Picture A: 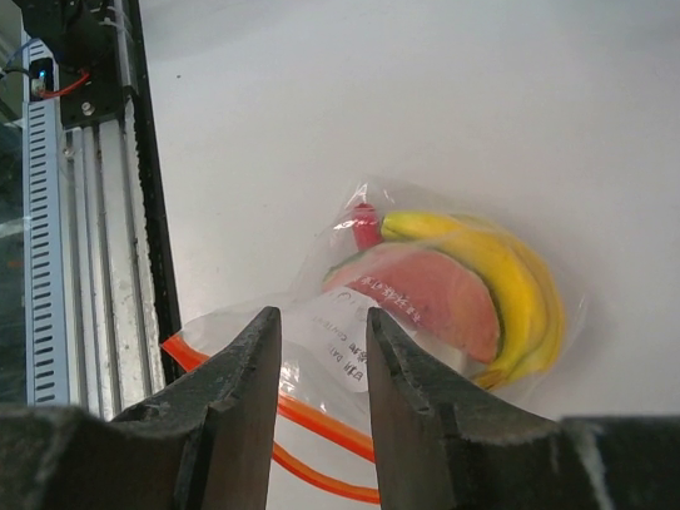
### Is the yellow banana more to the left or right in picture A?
right

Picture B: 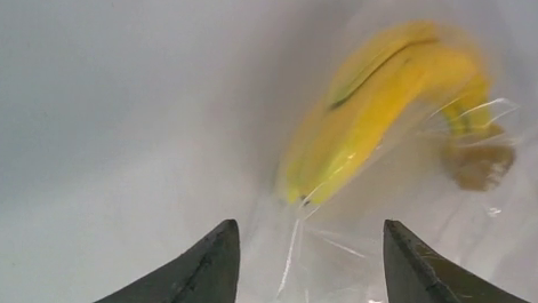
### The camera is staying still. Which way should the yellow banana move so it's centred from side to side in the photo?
left

